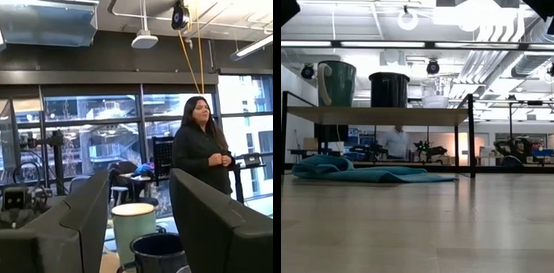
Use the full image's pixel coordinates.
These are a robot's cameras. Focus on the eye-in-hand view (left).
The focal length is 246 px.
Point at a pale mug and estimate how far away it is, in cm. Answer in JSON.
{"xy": [132, 222], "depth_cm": 48.9}
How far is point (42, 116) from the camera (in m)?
3.365
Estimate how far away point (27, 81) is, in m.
3.218
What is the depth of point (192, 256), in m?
0.082
